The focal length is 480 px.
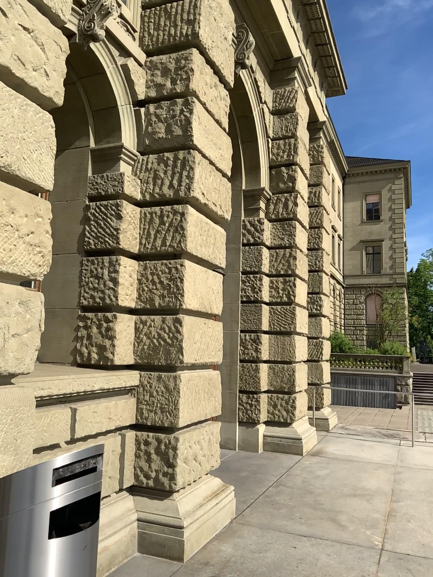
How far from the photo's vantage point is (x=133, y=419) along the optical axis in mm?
4168

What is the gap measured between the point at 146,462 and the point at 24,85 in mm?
3058

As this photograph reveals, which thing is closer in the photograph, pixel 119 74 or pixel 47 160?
pixel 47 160

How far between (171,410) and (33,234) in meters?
2.24

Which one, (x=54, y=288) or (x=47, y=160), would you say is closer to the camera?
(x=47, y=160)

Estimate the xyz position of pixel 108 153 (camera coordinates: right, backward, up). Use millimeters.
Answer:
(-1001, -4496, 1203)

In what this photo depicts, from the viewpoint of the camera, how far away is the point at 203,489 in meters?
4.32

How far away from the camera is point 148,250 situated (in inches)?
172

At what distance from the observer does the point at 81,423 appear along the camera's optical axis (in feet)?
11.8

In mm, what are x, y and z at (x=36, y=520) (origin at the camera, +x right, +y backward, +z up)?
(-632, -1697, -839)

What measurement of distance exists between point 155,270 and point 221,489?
2.12 meters

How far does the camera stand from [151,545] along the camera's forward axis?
154 inches

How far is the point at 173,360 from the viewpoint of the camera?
4262mm

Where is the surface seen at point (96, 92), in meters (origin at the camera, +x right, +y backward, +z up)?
(-1.10, -4.47, 1.76)

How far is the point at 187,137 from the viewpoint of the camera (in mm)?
4469

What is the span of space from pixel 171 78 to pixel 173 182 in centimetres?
103

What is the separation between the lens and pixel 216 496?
4.39 meters

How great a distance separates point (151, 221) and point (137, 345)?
1.13 m

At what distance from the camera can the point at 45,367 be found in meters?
3.35

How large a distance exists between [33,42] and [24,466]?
2.20 metres
